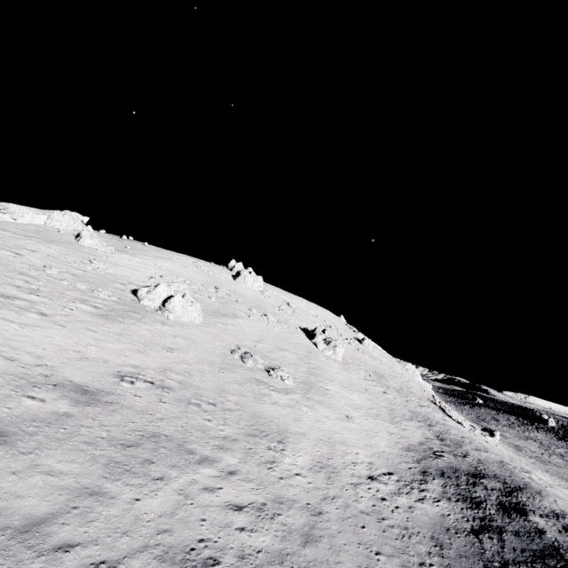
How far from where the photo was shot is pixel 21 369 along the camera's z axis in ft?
45.6

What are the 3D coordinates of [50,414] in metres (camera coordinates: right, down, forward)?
(-9.87, 5.53, 11.99)

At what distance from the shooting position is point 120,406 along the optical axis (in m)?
14.4

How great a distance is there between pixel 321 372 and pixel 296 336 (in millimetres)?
10056

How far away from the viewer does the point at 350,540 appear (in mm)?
11984

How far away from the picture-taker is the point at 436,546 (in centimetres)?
1362

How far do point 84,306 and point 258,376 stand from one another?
1588 centimetres

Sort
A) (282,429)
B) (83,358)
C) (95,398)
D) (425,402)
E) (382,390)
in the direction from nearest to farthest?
(95,398), (83,358), (282,429), (382,390), (425,402)

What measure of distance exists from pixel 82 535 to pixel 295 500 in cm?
852

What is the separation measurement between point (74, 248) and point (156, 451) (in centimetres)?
3518

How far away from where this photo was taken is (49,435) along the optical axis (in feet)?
36.2

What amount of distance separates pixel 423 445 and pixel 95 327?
3005cm

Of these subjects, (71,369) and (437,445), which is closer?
(71,369)

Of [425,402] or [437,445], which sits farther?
[425,402]

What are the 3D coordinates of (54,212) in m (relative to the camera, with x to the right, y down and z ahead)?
(-35.72, -11.12, 44.22)

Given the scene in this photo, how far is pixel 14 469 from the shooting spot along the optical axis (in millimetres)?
9258

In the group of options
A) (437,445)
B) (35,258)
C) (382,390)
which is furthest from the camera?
(382,390)

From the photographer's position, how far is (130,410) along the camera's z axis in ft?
47.3

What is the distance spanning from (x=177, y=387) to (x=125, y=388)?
10.7ft

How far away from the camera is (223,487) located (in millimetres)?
12219

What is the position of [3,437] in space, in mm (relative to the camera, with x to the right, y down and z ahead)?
(-10037, 5471, 10148)

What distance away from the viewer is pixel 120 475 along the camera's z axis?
10727 millimetres

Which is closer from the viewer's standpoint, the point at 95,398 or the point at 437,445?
the point at 95,398
